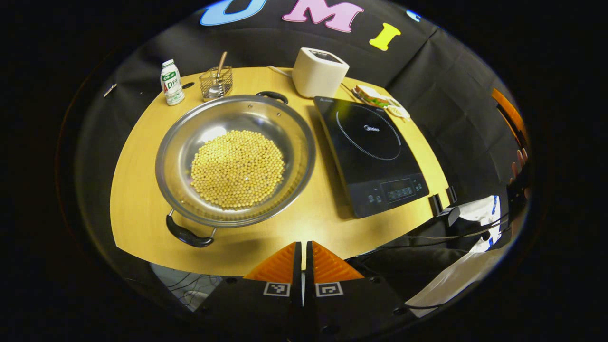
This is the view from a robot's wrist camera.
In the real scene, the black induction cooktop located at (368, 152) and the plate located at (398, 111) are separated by 447 millimetres, point to point.
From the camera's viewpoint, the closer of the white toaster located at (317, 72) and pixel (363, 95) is the white toaster located at (317, 72).
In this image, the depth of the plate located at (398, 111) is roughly 536 millimetres.
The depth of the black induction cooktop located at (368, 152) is 299 millimetres.
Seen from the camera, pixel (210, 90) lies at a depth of 304 millimetres.
